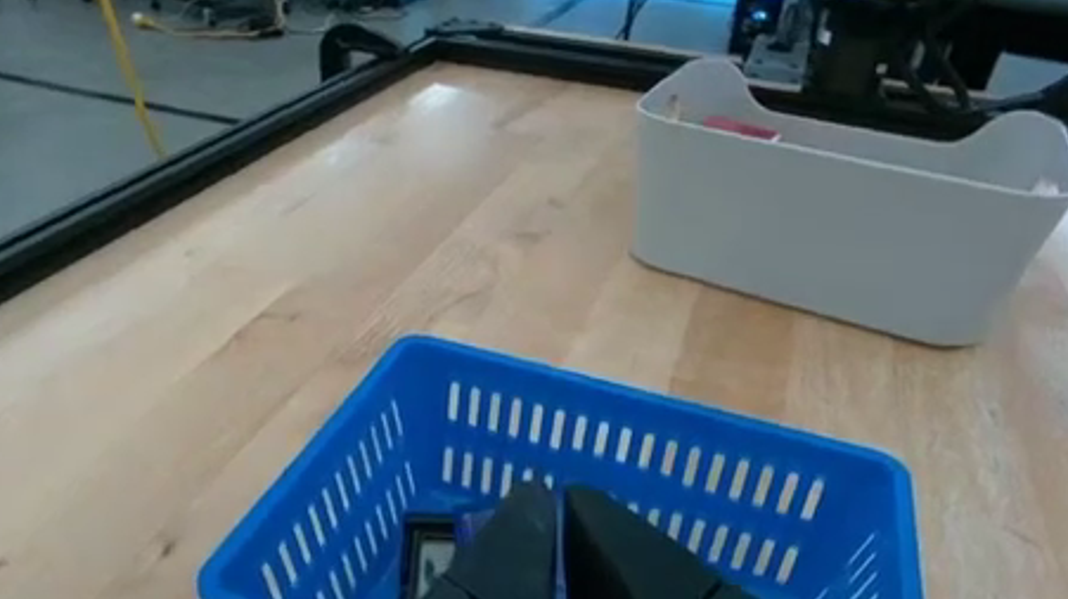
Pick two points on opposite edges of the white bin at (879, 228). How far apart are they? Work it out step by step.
Physical size ≈ 17.7 cm
Edge pixels: (641, 170), (1044, 239)
Size in the image = √((1044 − 641)² + (239 − 170)²) = 409 px
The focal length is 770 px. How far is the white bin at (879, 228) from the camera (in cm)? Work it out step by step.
Depth = focal length × physical size ÷ size in the image = 770 × 17.7 ÷ 409 = 33.3 cm
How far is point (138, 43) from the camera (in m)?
3.559
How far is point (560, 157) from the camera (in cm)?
55.5
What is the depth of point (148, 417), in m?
0.310
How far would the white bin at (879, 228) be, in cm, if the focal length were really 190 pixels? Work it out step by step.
Depth = focal length × physical size ÷ size in the image = 190 × 17.7 ÷ 409 = 8.2 cm
